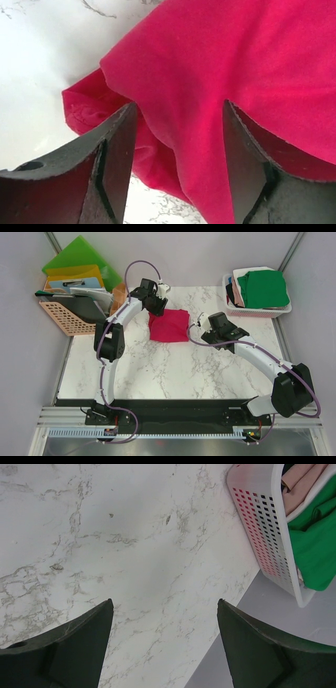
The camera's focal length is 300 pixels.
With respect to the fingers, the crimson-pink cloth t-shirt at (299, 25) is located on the right.
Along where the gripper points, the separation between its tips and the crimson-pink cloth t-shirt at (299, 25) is 40 mm.
